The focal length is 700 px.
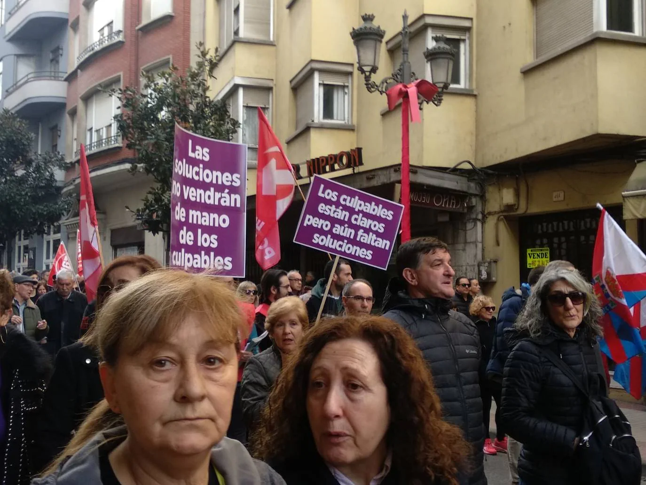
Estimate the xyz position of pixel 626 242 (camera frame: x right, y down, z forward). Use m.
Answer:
(2.38, 0.00, 5.51)

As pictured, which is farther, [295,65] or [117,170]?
[117,170]

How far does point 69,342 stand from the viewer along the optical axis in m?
9.30

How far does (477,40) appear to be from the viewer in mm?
12961

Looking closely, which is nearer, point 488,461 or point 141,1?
point 488,461

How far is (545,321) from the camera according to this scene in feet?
12.4

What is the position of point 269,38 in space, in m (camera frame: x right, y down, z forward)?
(-1.43, -5.47, 18.83)

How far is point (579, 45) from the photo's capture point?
10.3 metres

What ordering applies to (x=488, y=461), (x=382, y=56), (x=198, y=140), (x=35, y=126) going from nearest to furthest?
1. (x=198, y=140)
2. (x=488, y=461)
3. (x=382, y=56)
4. (x=35, y=126)

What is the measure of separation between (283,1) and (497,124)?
8.10m

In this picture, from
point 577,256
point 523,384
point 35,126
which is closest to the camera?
point 523,384

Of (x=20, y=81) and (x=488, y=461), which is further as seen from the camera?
(x=20, y=81)

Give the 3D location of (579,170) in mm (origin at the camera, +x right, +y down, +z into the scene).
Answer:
(4001, -1117, 10953)

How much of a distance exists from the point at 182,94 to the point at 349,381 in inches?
568

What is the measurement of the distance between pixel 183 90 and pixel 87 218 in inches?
360

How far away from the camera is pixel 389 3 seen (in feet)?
47.5

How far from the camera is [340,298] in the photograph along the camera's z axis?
7398 millimetres

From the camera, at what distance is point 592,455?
3379 mm

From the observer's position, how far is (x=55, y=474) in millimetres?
1476

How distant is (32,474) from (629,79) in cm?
956

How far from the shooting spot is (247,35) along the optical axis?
18.6 metres

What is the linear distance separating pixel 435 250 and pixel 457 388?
82cm

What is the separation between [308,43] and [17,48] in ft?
69.4
